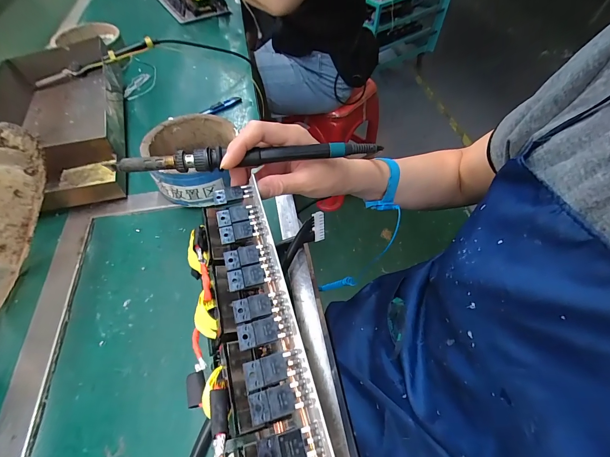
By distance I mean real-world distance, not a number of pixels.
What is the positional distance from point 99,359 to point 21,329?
0.311ft

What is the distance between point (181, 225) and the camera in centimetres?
38.7

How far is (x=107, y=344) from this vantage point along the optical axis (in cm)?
30.3

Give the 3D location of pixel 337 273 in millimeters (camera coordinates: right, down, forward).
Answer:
(136, 192, 1244)

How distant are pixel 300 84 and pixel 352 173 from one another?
2.310ft

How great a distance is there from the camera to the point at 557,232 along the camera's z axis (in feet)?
0.60

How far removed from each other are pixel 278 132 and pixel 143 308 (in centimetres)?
24.1

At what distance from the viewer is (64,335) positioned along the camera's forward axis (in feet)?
1.00

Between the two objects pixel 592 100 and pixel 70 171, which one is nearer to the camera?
pixel 592 100

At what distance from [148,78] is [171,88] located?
0.06 meters

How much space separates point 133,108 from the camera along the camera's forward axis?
1.759ft

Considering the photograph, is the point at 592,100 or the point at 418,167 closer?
the point at 592,100

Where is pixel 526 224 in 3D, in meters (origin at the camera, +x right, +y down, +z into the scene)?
(0.153, -0.003, 0.204)

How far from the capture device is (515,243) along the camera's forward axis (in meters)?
0.21

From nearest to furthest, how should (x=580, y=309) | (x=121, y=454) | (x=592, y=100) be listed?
1. (x=580, y=309)
2. (x=592, y=100)
3. (x=121, y=454)

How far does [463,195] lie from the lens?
405mm

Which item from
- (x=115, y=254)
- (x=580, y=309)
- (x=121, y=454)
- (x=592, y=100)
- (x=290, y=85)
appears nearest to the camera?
(x=580, y=309)

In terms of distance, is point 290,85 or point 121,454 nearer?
point 121,454

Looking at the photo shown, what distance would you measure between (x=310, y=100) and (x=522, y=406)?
96.2 centimetres

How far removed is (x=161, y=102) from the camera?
0.58 metres

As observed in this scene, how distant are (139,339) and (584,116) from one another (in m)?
0.43

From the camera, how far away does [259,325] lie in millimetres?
188

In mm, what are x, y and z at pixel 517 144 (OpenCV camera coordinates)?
(189, -75, 262)
